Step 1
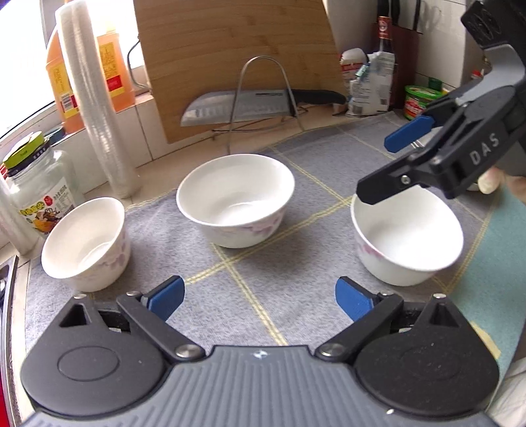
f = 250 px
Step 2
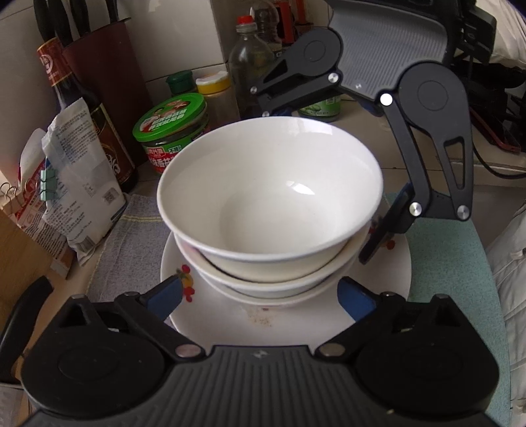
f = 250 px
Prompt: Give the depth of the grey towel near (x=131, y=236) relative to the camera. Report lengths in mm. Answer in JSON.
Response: {"answer_mm": 253}

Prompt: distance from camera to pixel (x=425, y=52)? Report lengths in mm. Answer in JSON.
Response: {"answer_mm": 87}

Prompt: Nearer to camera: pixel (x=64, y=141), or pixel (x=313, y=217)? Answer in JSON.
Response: {"answer": "pixel (x=313, y=217)"}

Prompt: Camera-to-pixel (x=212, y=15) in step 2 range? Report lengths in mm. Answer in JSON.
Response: {"answer_mm": 251}

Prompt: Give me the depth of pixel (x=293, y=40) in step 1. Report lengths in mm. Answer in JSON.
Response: {"answer_mm": 338}

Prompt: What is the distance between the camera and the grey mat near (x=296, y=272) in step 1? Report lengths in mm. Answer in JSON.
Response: {"answer_mm": 215}

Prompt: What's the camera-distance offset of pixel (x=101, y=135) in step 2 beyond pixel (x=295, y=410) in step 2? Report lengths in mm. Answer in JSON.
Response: {"answer_mm": 202}

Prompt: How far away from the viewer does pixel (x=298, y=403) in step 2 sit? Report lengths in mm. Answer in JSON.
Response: {"answer_mm": 40}

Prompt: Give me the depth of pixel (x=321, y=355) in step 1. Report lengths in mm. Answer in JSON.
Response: {"answer_mm": 57}

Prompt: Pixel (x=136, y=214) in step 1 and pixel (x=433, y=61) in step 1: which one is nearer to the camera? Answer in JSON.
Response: {"answer": "pixel (x=136, y=214) in step 1"}

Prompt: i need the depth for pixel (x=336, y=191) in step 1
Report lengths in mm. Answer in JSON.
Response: {"answer_mm": 294}

